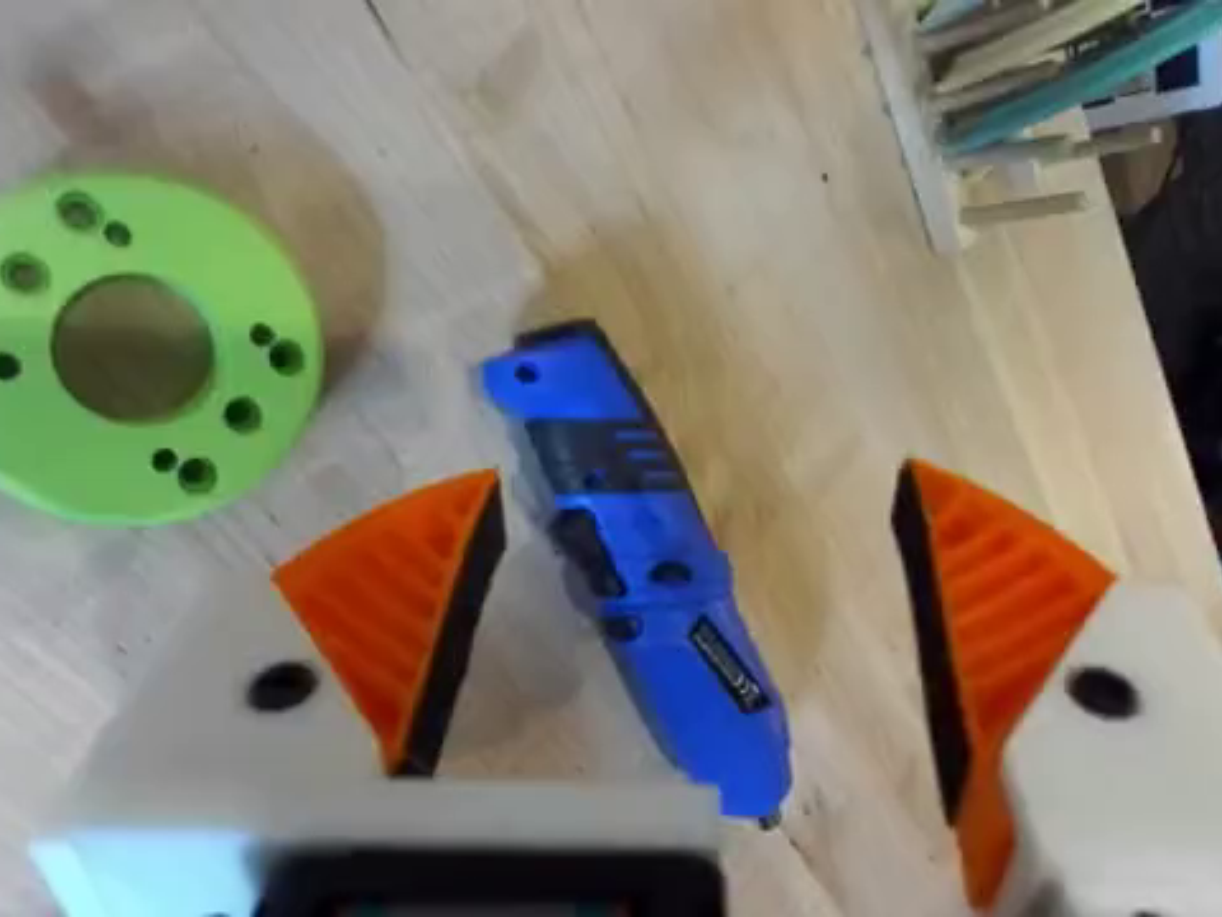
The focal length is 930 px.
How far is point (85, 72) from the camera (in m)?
0.237
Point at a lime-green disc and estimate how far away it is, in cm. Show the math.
Pixel: (82, 230)
Opposite edges: (117, 174), (117, 523)
Apparent span = 523 − 174 = 349 px
Real span ≈ 8.6 cm
Distance from the camera = focal length × real span / apparent span = 930 × 8.6 / 349 = 22.9 cm
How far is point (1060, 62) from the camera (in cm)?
35.7
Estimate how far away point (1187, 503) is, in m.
0.613
